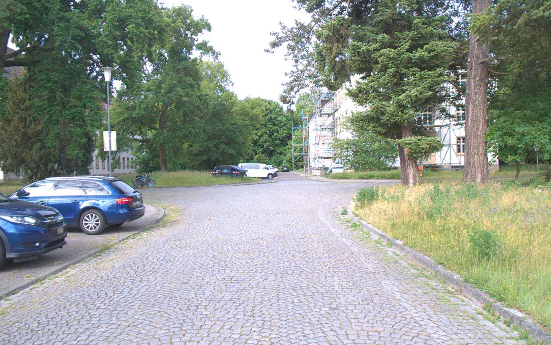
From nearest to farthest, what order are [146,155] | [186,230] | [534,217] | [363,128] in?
1. [534,217]
2. [186,230]
3. [363,128]
4. [146,155]

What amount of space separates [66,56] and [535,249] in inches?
1002

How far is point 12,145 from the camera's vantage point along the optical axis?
44.9 metres

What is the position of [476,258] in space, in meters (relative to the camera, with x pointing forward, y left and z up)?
(6.55, -2.77, -1.12)

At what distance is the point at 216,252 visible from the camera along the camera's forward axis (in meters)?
8.85

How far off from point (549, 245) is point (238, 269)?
444 centimetres

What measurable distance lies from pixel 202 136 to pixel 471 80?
4913cm

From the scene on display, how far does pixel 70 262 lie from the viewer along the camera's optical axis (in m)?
8.82

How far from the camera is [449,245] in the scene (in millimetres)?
8151

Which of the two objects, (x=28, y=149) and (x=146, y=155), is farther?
(x=146, y=155)

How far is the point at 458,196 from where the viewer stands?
496 inches

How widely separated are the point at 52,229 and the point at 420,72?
50.1 ft

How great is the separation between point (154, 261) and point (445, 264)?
4744 mm

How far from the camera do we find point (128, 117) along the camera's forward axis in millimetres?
60006

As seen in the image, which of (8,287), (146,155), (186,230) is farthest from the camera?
(146,155)

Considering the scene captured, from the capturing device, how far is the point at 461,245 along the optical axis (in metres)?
7.32

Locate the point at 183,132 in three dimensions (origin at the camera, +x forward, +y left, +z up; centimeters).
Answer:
(6161, 1189, 493)

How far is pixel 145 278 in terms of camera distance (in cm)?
697

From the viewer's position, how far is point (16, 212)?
805 cm

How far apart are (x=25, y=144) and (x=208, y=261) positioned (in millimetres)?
45051

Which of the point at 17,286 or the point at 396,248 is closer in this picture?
the point at 17,286

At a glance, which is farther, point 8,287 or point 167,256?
point 167,256

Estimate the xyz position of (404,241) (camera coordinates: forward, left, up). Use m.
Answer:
(9.22, -2.49, -1.27)
